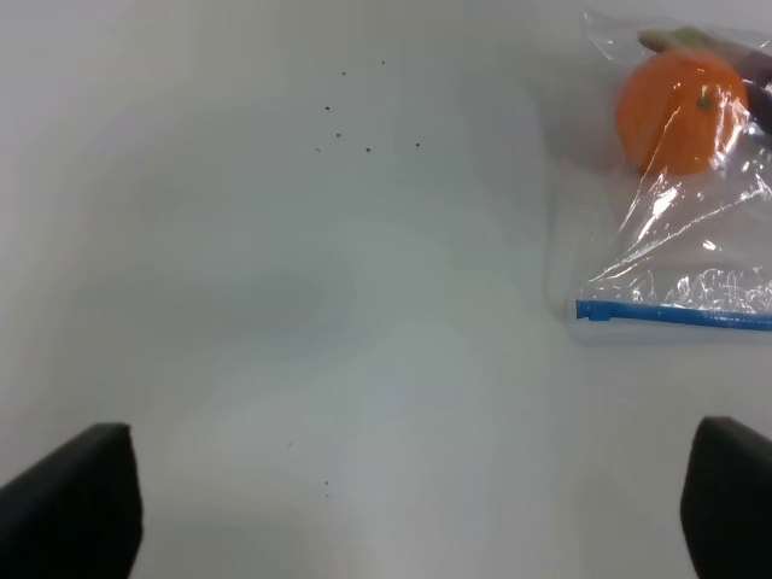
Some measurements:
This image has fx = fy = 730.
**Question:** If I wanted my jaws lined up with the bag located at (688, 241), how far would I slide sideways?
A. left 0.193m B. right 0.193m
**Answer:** B

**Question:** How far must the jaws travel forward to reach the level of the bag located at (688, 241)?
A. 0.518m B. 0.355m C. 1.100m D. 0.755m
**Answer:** B

